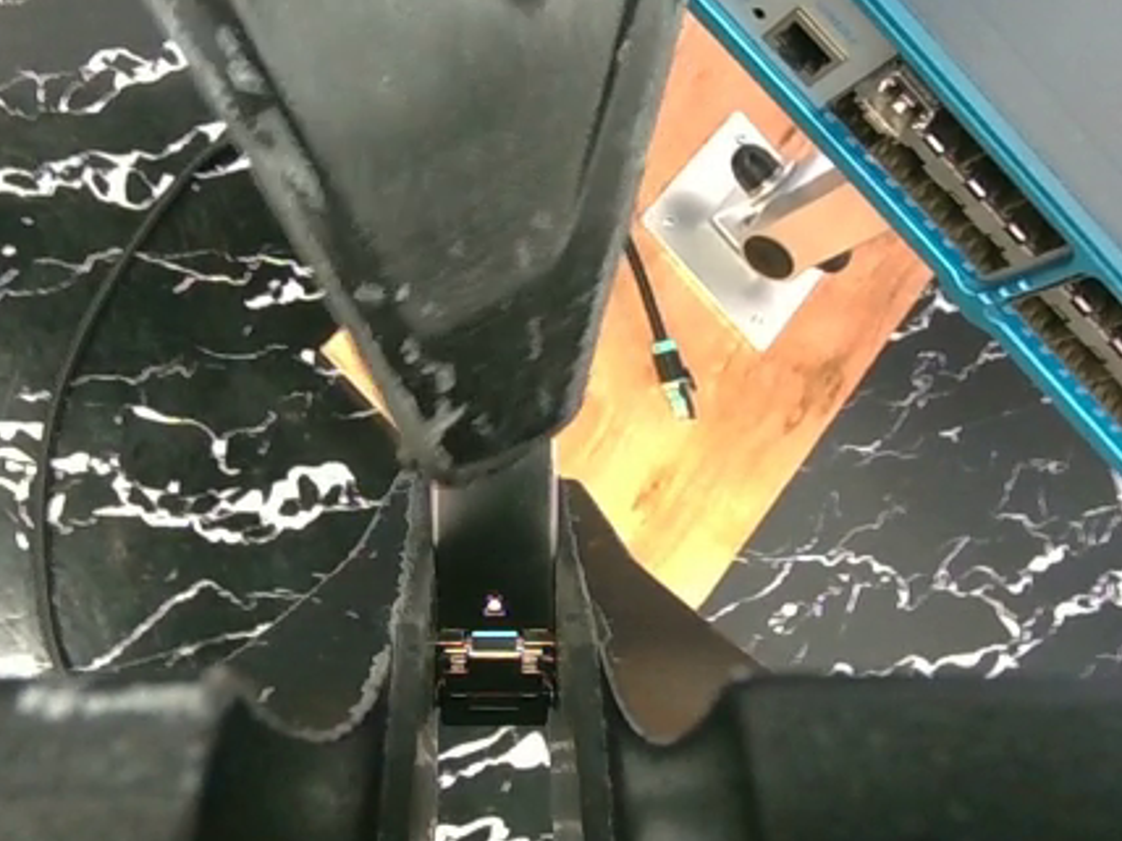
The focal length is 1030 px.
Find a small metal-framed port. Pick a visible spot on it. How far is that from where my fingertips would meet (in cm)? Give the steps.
Where the fingertips would meet: at (496, 499), depth ≈ 14.9 cm
Small metal-framed port: at (798, 37), depth ≈ 23.4 cm
Forward = object depth - fingertip depth = 23.4 - 14.9 = 8.5 cm
Right of the fingertips ≈ 6.8 cm
Down from the fingertips ≈ -9.4 cm
Distance = √(forward² + right² + down²) = √(8.5² + 6.8² + (-9.4)²) = 14.4 cm
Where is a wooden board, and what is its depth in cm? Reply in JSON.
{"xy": [682, 491], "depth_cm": 52.3}
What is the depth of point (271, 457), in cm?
45.7
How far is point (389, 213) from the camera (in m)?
0.075
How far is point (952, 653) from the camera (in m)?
0.590
